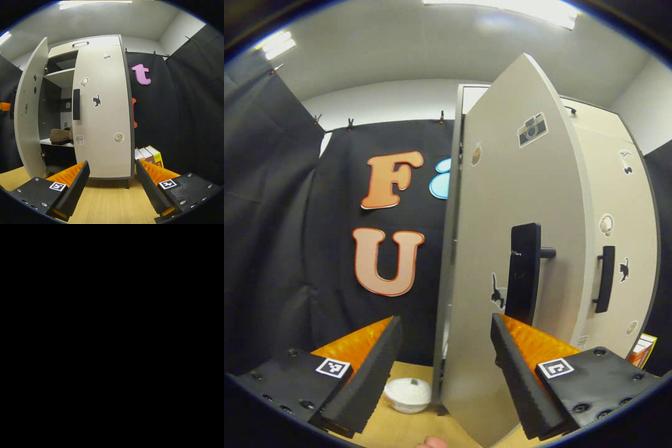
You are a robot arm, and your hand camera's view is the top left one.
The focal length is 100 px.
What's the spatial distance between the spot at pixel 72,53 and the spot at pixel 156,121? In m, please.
Roughly 0.946 m.
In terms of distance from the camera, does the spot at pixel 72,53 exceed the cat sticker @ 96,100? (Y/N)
Y.
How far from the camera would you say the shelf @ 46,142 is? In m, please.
Roughly 0.449 m.
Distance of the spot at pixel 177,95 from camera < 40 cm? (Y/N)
N.
